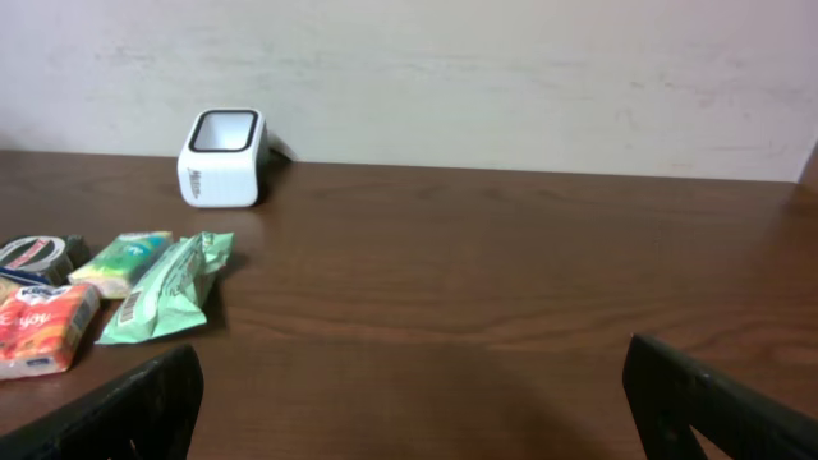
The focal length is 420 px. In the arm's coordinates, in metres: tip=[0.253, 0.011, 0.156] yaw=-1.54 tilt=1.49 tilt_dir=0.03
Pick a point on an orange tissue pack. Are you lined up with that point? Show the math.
Orange tissue pack: at (46, 313)
Spot straight below the gripper: below the picture
Error right in the picture: about -0.258 m
Error up in the picture: about 0.159 m
Picture right, in the arm's axes = (cos(yaw), sin(yaw)) = (cos(-1.54), sin(-1.54)) = (0.031, -1.000)
Picture up, in the arm's axes = (-sin(yaw), cos(yaw)) = (1.000, 0.031)
Move = error right * picture right + error up * picture up = -0.258 * (0.031, -1.000) + 0.159 * (1.000, 0.031) = (0.151, 0.263) m
New position = tip + move = (0.253, 0.011) + (0.151, 0.263) = (0.404, 0.274) m
Length of the move = sqrt(0.151^2 + 0.263^2) = 0.303 m
Lined up (within 0.02 m)? 0.303 >= 0.02, so no
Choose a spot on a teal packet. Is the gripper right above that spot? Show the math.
Teal packet: at (160, 311)
Spot straight below the gripper: below the picture
Error right in the picture: about -0.177 m
Error up in the picture: about 0.163 m
Picture right, in the arm's axes = (cos(yaw), sin(yaw)) = (cos(-1.54), sin(-1.54)) = (0.031, -1.000)
Picture up, in the arm's axes = (-sin(yaw), cos(yaw)) = (1.000, 0.031)
Move = error right * picture right + error up * picture up = -0.177 * (0.031, -1.000) + 0.163 * (1.000, 0.031) = (0.158, 0.182) m
New position = tip + move = (0.253, 0.011) + (0.158, 0.182) = (0.411, 0.193) m
Length of the move = sqrt(0.158^2 + 0.182^2) = 0.241 m
Lined up (within 0.02 m)? 0.241 >= 0.02, so no
